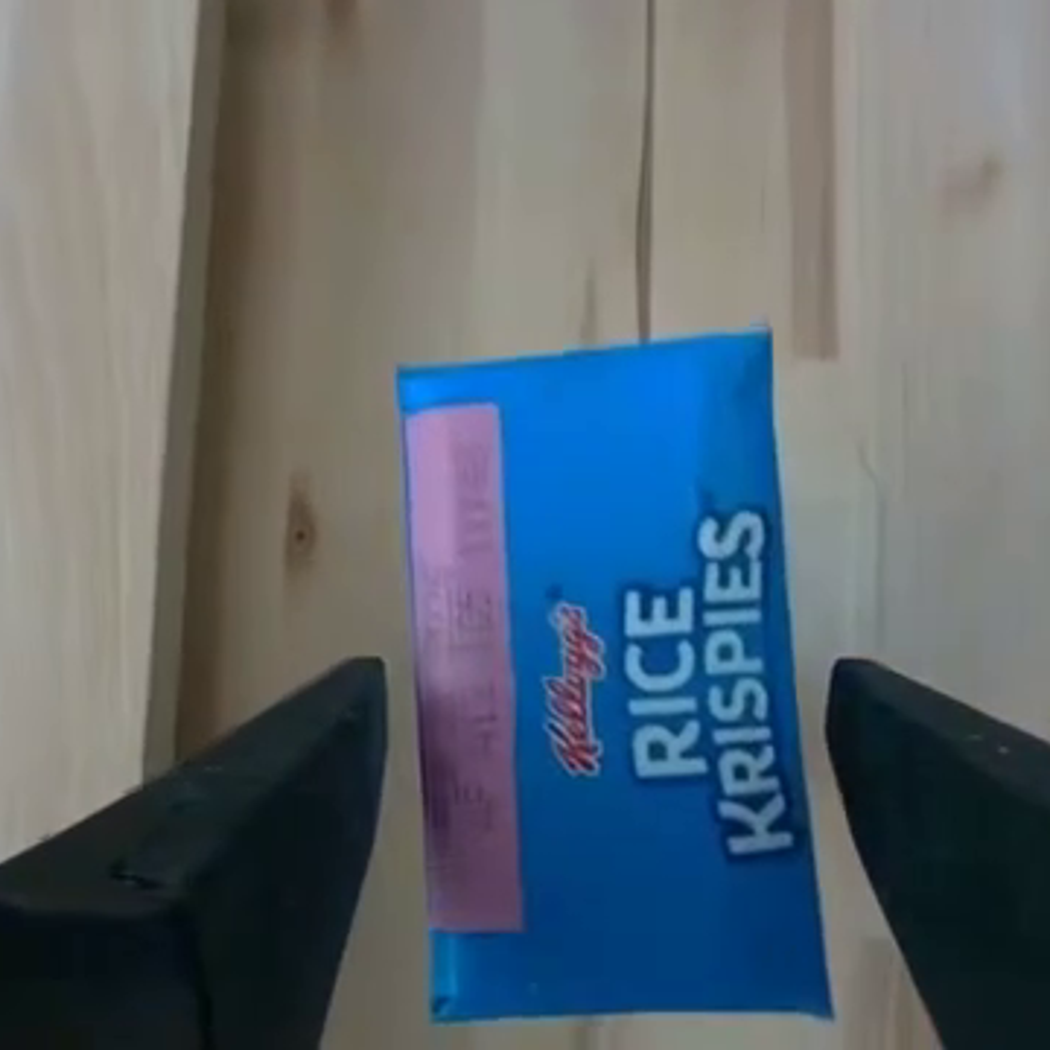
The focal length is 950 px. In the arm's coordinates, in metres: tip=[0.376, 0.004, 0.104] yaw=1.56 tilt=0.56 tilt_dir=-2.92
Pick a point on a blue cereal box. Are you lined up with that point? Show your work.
Blue cereal box: pixel (622, 902)
Going straight down, the gripper lands at: (611, 698)
Error right in the image ≈ 0.001 m
Error up in the image ≈ -0.020 m
Image right, in the arm's axes = (cos(yaw), sin(yaw)) = (cos(1.56), sin(1.56)) = (0.011, 1.000)
Image up, in the arm's axes = (-sin(yaw), cos(yaw)) = (-1.000, 0.011)
Move = error right * image right + error up * image up = 0.001 * (0.011, 1.000) + (-0.020) * (-1.000, 0.011) = (0.020, 0.001) m
Target = tip + move = (0.376, 0.004) + (0.020, 0.001) = (0.396, 0.005) m
Length of the move = sqrt(0.020^2 + 0.001^2) = 0.02002 m
Lined up (within 0.02 m)? 0.02002 >= 0.02, so no
